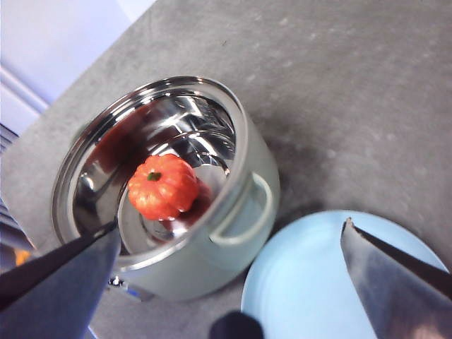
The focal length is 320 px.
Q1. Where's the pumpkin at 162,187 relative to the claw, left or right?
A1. Left.

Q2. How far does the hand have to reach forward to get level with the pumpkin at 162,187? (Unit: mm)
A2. 204mm.

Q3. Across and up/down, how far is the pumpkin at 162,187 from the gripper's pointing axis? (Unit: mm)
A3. 75mm left; 74mm down.

